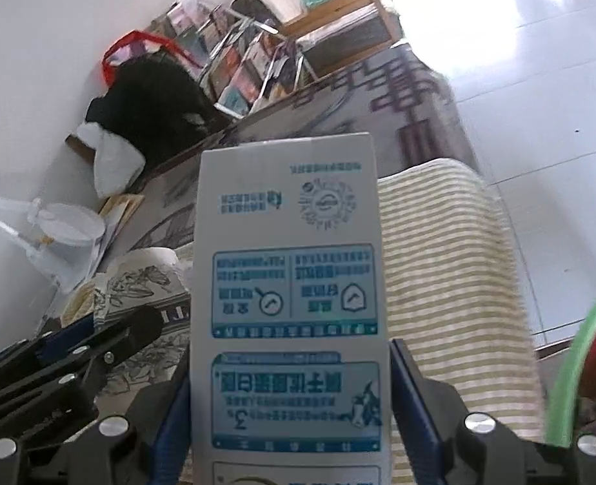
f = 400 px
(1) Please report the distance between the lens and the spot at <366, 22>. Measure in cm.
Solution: 181 centimetres.
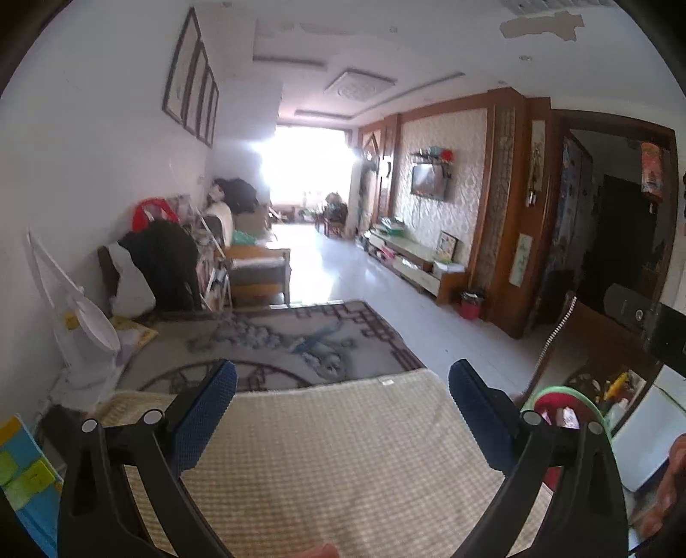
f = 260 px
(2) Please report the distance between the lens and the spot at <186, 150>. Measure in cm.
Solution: 156 centimetres.
